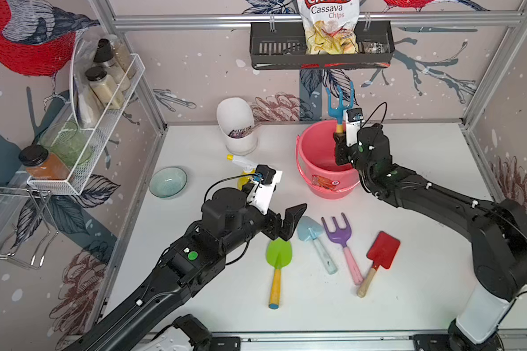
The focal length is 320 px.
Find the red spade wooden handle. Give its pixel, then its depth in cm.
(383, 247), 91.3 cm
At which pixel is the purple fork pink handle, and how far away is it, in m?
(342, 235), 0.933 m
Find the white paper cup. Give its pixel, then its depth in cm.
(234, 113), 108.1 cm
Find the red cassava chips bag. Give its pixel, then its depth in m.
(329, 7), 0.835 m
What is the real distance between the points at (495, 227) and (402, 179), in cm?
20.8
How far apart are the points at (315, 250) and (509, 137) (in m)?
0.772
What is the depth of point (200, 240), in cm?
56.7
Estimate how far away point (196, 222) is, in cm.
56.0
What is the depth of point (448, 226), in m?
0.568
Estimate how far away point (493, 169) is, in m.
1.142
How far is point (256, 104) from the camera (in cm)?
123.2
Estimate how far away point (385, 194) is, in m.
0.672
